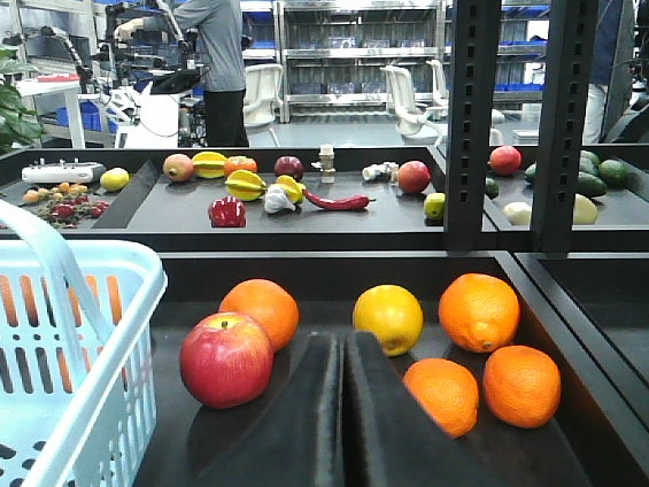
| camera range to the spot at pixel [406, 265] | 0.806 meters |
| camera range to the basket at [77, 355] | 0.457 meters |
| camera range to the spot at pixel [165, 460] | 0.526 meters |
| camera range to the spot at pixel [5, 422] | 0.539 meters |
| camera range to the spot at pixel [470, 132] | 0.767 meters |
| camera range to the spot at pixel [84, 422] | 0.311 meters |
